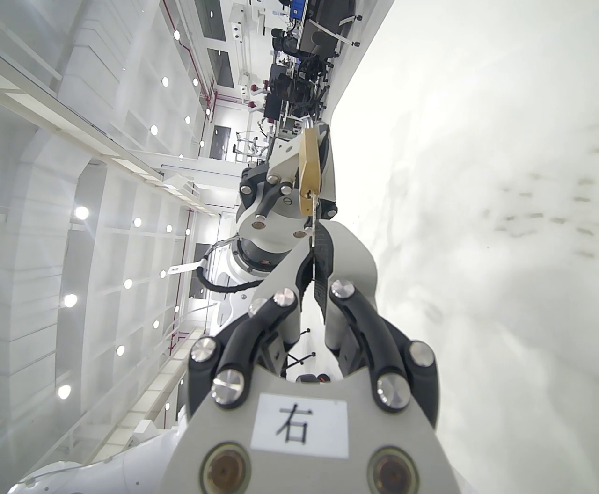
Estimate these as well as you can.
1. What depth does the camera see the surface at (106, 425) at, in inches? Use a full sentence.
The surface at (106, 425) lies at roughly 140.1 inches from the camera.
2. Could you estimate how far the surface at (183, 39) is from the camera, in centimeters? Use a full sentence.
The z-distance from the camera to the surface at (183, 39) is 438.1 centimeters.
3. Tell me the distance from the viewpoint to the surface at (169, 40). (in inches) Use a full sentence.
Along the camera's viewing axis, the surface at (169, 40) is 157.7 inches out.
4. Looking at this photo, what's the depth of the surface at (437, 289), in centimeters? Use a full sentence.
Measured from the camera, the surface at (437, 289) is 20.9 centimeters away.
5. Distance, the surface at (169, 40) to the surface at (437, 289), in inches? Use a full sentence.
In the real scene, the surface at (169, 40) and the surface at (437, 289) are separated by 234.9 inches, point to point.
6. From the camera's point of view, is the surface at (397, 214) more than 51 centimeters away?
Nope
